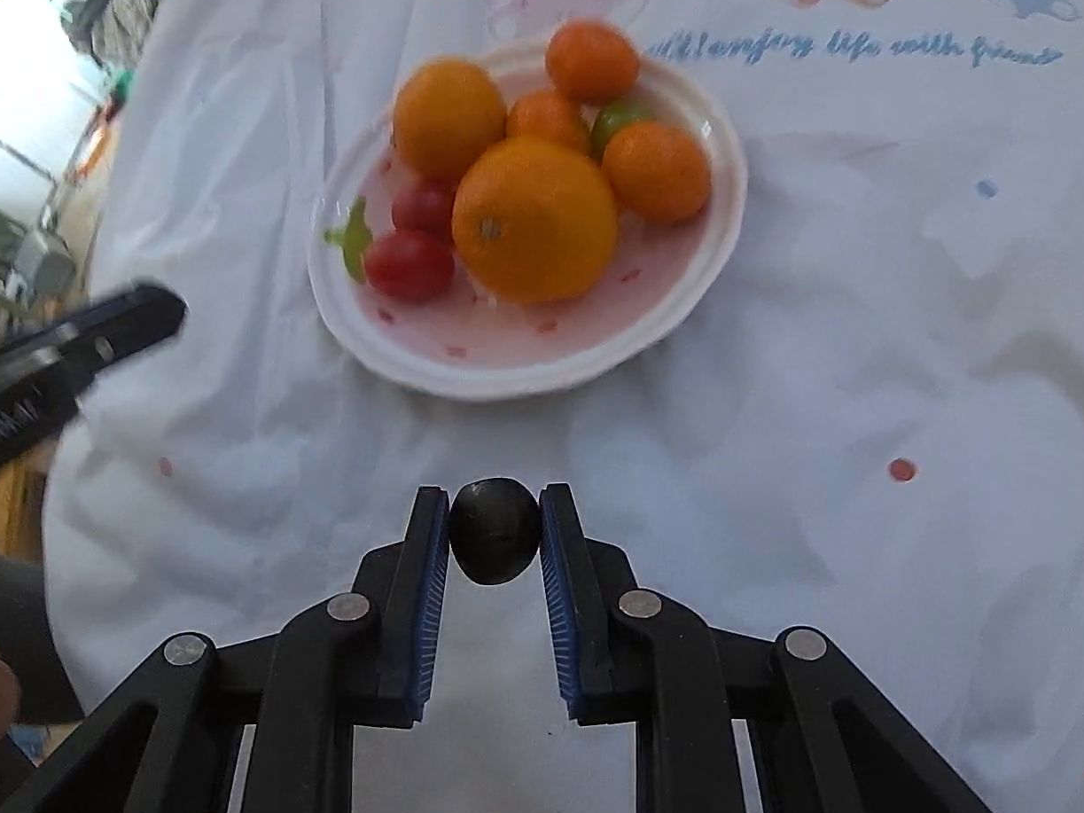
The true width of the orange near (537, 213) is six centimetres.
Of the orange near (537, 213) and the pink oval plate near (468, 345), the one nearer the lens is the orange.
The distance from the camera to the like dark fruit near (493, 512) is eleven centimetres.
